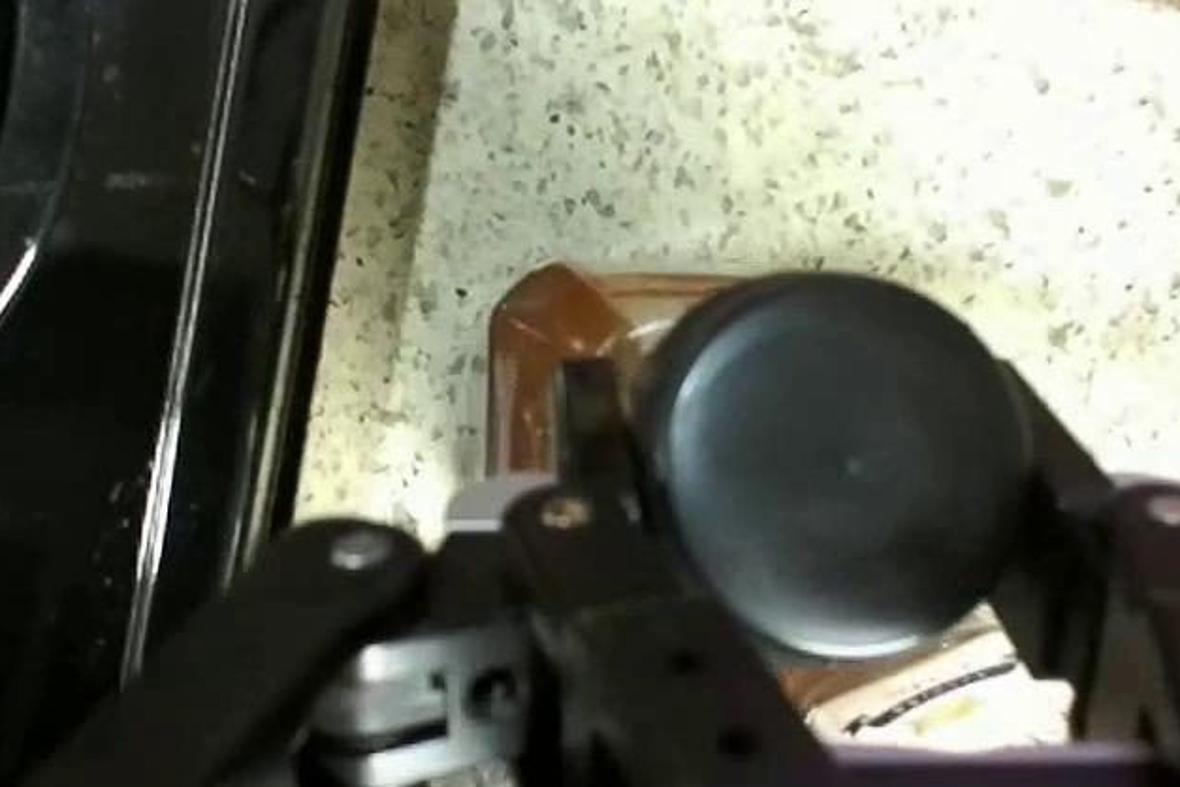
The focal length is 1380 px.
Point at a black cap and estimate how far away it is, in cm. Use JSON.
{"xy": [836, 467], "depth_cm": 14.3}
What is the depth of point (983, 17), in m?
0.353
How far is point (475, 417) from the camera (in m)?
0.353
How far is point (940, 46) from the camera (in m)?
0.353
